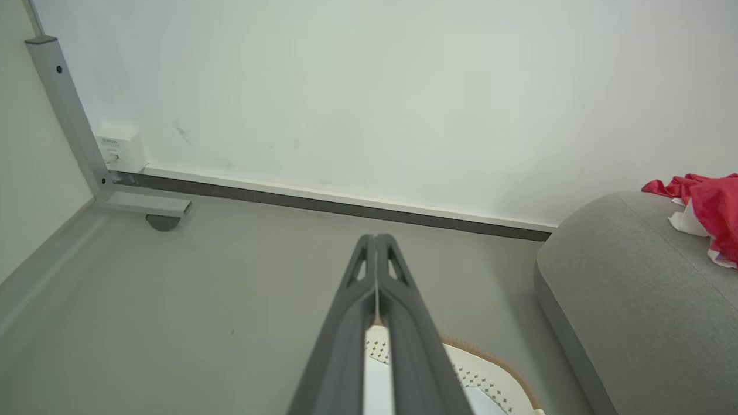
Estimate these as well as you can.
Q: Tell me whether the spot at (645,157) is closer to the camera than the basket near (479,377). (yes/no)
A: no
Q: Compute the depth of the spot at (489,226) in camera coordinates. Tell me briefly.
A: Measured from the camera, the spot at (489,226) is 34.4 inches away.
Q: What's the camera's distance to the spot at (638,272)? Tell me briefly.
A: The spot at (638,272) has a depth from the camera of 17.2 inches.
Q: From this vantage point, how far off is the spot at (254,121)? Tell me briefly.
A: In camera coordinates, the spot at (254,121) has a depth of 26.3 inches.
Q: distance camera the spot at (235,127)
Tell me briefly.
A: The spot at (235,127) has a depth from the camera of 26.5 inches.
